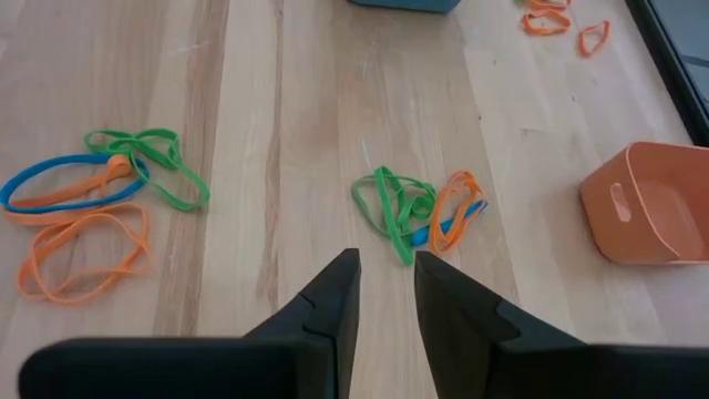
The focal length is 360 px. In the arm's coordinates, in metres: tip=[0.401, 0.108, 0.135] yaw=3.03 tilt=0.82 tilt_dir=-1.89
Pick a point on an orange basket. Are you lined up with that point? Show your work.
Orange basket: at (638, 232)
Spot straight below the gripper: (325, 318)
Error right in the image ≈ 0.241 m
Error up in the image ≈ 0.067 m
Image right, in the arm's axes = (cos(yaw), sin(yaw)) = (cos(3.03), sin(3.03)) = (-0.994, 0.111)
Image up, in the arm's axes = (-sin(yaw), cos(yaw)) = (-0.111, -0.994)
Move = error right × image right + error up × image up = 0.241 × (-0.994, 0.111) + 0.067 × (-0.111, -0.994) = (-0.247, -0.040) m
Target = tip + move = (0.401, 0.108) + (-0.247, -0.040) = (0.154, 0.068) m
Distance to move = √((-0.247)² + (-0.040)²) = 0.250 m
Lined up (within 0.02 m)? 0.250 ≥ 0.02, so no
